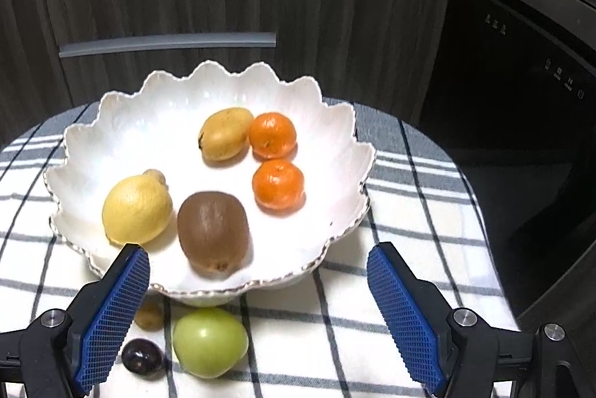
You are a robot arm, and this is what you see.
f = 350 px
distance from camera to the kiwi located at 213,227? 24.0 cm
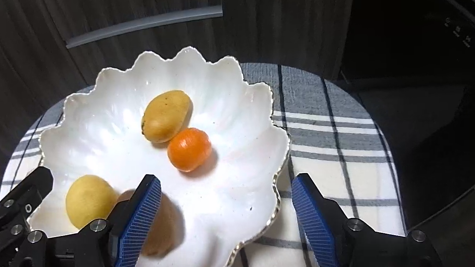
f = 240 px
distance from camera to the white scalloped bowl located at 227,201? 21.9 cm
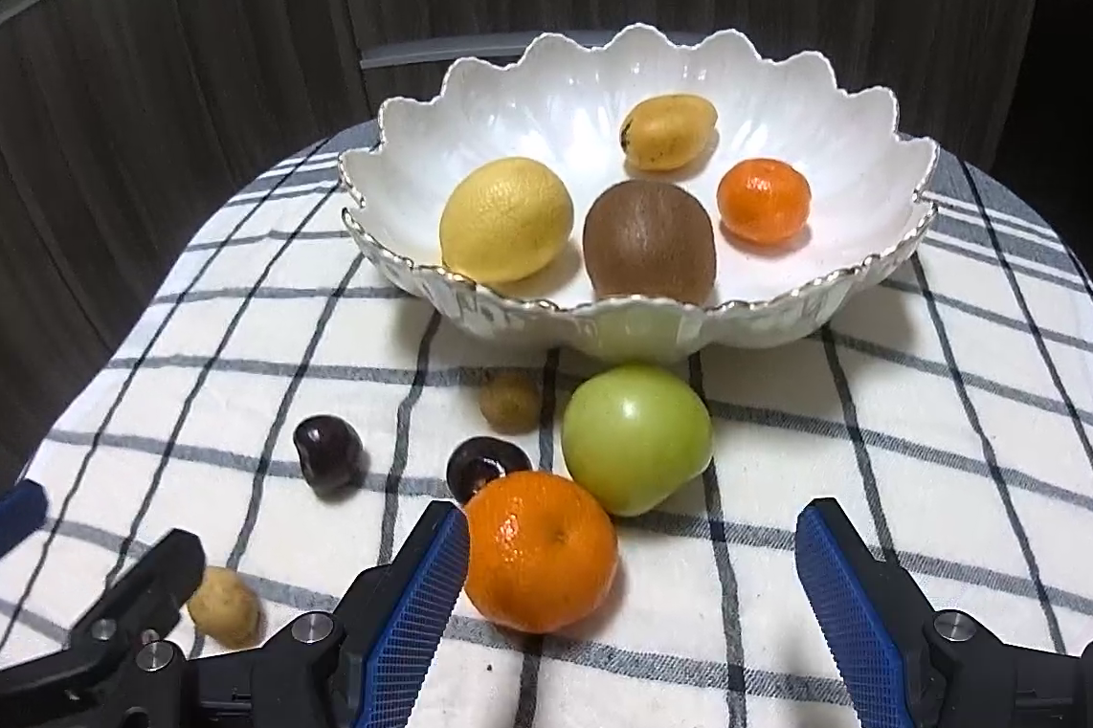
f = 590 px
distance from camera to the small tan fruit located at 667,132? 31.0 cm
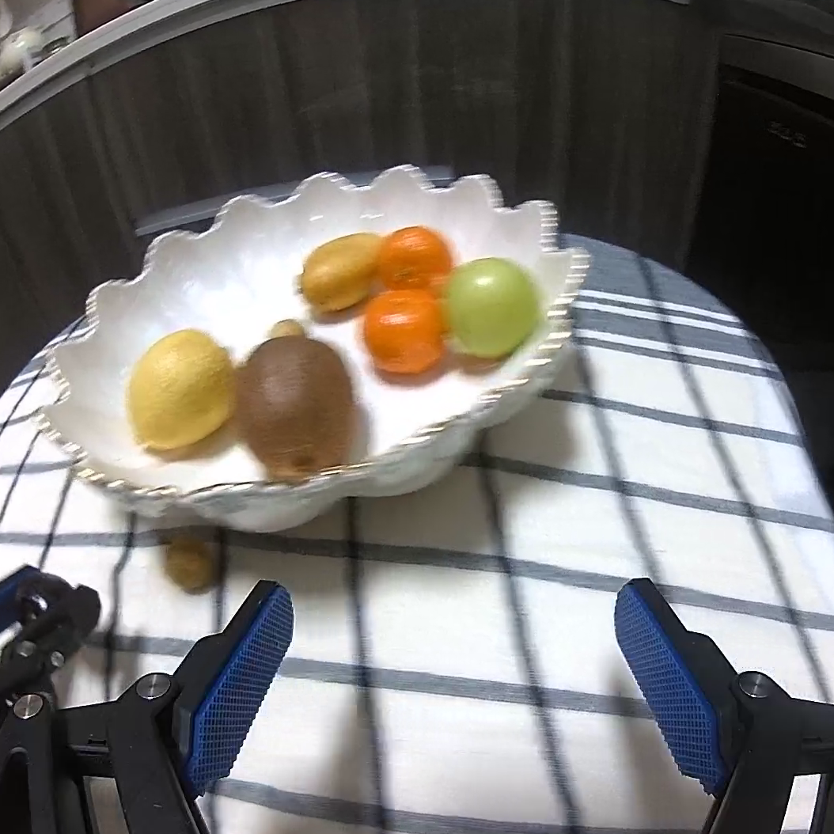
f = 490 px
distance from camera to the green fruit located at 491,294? 20.8 cm
